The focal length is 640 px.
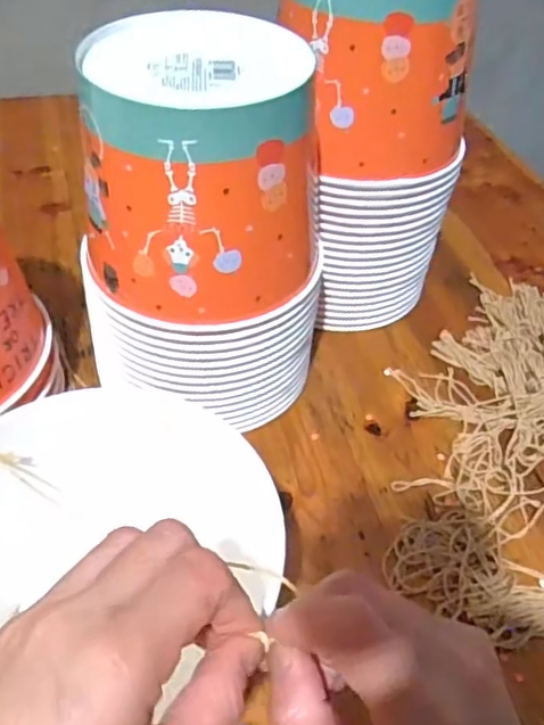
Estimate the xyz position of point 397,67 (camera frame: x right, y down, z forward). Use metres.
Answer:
(0.081, -0.190, 0.408)

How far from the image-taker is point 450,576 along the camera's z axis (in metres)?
0.405

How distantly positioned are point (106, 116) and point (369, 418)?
28.7cm

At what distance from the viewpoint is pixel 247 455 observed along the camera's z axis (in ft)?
1.018

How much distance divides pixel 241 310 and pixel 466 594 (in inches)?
8.65

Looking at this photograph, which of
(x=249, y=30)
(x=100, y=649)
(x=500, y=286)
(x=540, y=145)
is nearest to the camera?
(x=100, y=649)

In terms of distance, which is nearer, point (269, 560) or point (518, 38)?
point (269, 560)

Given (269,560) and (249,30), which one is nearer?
(269,560)

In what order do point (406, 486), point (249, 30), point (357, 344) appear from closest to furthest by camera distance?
1. point (249, 30)
2. point (406, 486)
3. point (357, 344)

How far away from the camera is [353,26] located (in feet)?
1.296

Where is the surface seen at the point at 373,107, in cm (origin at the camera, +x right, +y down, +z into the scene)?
(6.8, -17.1, 42.5)

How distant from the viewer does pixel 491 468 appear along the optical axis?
18.21 inches

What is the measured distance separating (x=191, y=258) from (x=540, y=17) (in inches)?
41.52

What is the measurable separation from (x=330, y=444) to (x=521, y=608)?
0.162 m

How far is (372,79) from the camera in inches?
16.28

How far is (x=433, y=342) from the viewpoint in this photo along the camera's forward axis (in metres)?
0.553

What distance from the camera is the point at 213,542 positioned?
293 mm

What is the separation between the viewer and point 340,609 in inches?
8.27

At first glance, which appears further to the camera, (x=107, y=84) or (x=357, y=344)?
(x=357, y=344)

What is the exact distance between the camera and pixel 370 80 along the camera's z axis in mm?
414

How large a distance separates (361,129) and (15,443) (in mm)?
297

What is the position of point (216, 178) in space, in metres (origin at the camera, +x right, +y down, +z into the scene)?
(-0.029, -0.097, 0.333)

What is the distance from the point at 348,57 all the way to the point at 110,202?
18.3 cm
